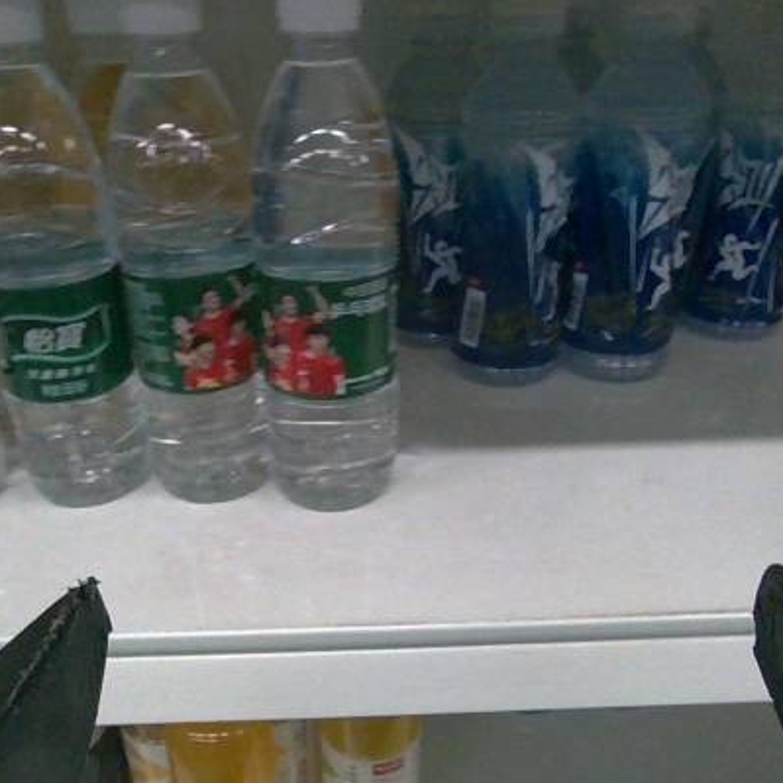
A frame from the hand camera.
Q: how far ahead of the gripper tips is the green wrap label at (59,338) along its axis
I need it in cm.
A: 24.1 cm.
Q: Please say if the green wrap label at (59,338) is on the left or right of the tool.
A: Left, as far as I can tell.
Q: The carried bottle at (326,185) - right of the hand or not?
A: nope
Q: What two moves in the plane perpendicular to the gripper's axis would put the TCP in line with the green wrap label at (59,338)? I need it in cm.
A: Move 13.4 cm left and 6.3 cm down.
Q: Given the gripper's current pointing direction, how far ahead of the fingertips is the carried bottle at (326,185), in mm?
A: 244 mm forward.
